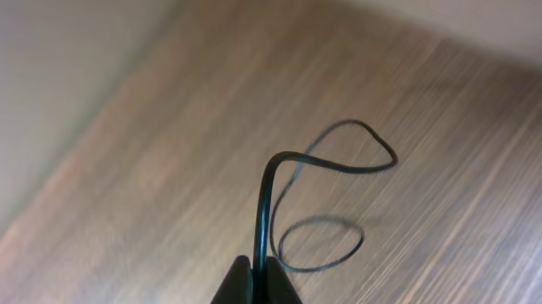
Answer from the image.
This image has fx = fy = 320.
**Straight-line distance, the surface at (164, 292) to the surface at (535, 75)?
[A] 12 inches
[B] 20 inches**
B

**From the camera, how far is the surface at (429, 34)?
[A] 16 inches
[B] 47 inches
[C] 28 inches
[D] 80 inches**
A

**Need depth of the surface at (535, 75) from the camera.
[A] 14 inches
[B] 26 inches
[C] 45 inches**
A

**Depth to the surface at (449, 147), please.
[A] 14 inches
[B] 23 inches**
A

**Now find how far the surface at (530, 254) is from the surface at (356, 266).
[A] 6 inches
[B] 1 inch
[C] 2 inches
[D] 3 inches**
A

